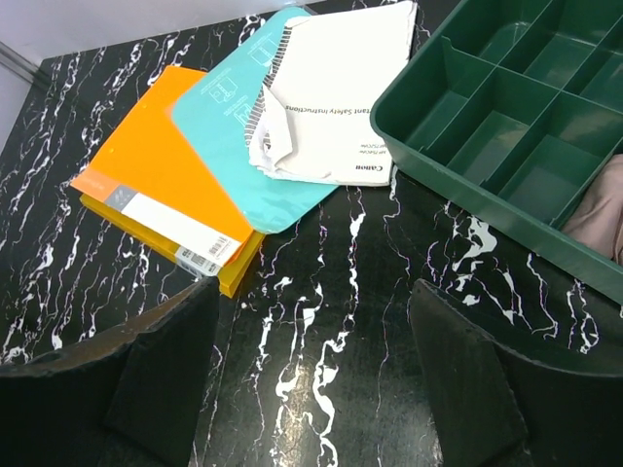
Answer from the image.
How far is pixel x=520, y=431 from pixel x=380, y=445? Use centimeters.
approximately 30.9 cm
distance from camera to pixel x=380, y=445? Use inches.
approximately 13.3 in
